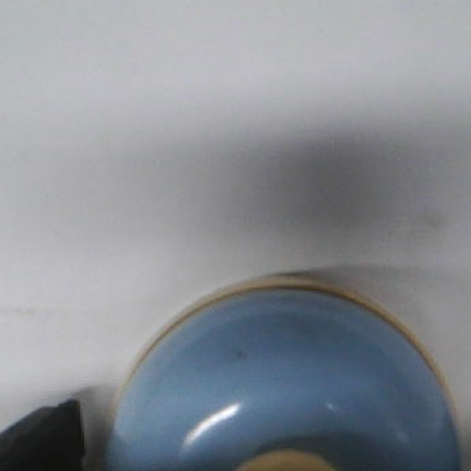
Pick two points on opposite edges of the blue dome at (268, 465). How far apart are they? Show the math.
Actual span ≈ 5.5 cm
Edges: (106, 465), (458, 465)
Span in pixels = 458 - 106 = 352 px
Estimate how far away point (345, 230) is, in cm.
13.1
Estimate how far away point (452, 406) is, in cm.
13.3
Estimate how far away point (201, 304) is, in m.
0.130
